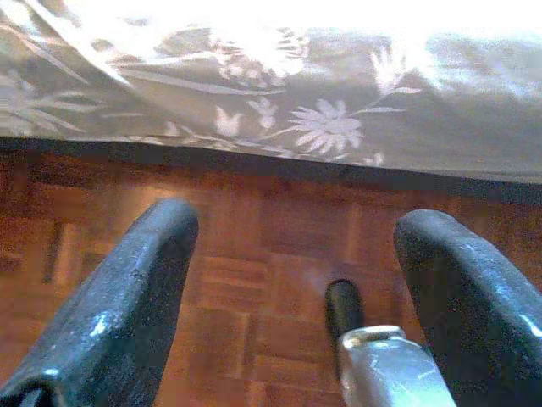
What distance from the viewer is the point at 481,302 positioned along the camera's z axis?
0.210ft

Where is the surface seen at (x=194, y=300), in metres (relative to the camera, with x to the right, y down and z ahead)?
(-0.160, 0.198, 0.690)

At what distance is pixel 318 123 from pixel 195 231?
285 mm

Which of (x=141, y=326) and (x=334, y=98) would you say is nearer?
(x=141, y=326)

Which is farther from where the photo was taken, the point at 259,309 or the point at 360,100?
the point at 259,309

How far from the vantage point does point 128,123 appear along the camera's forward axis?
370 mm

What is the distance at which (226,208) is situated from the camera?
707mm

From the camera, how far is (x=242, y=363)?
670 millimetres

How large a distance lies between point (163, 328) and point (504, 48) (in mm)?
347

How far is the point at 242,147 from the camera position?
0.40m

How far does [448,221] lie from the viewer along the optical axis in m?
0.09

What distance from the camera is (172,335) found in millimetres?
83

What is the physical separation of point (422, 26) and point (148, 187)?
0.59 meters

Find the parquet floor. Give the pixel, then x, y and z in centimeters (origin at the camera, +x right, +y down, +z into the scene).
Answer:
[253, 247], at (-4.0, 9.0, 69.5)

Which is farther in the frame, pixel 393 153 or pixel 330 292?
pixel 330 292

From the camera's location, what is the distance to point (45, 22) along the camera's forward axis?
0.31 m

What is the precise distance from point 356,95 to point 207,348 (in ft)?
1.88

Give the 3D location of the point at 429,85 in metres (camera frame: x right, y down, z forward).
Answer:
(0.142, -0.107, 0.307)
